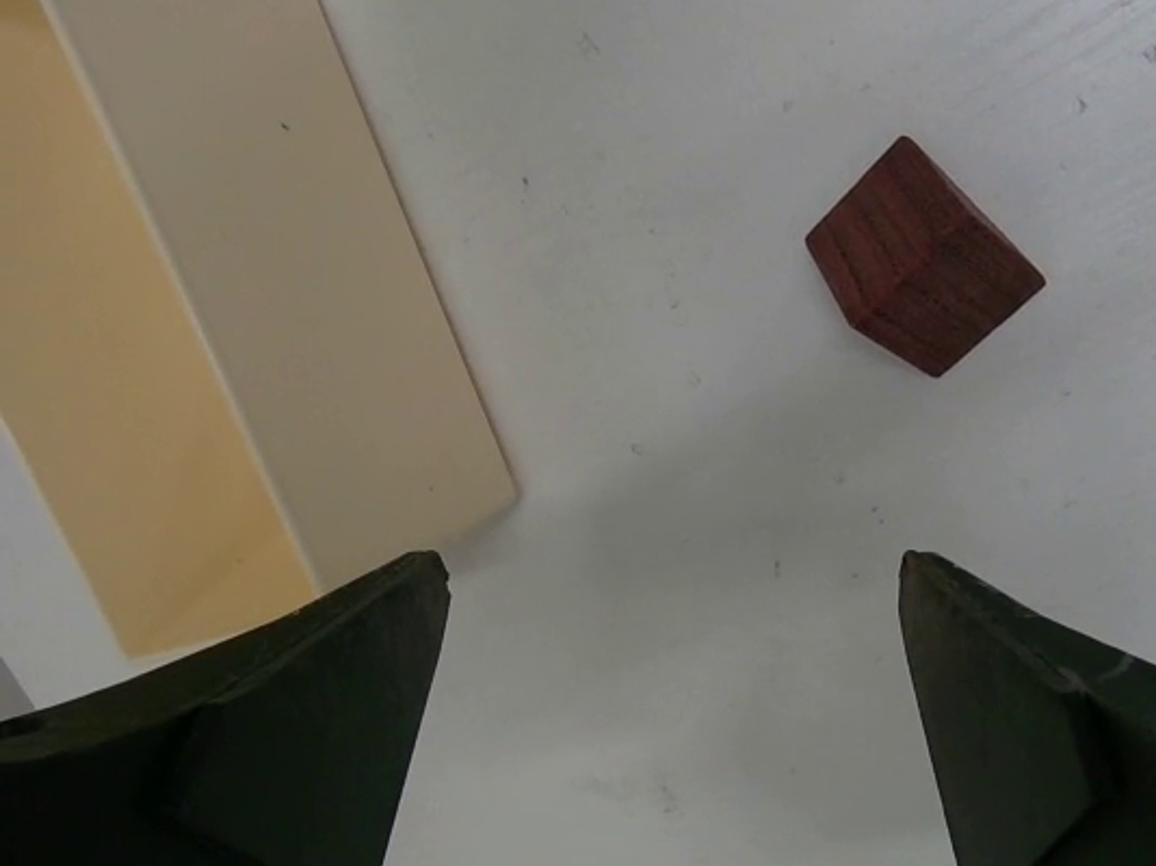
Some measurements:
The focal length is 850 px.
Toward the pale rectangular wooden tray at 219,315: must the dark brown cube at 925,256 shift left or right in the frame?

left

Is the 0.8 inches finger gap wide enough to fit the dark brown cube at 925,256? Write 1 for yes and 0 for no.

0

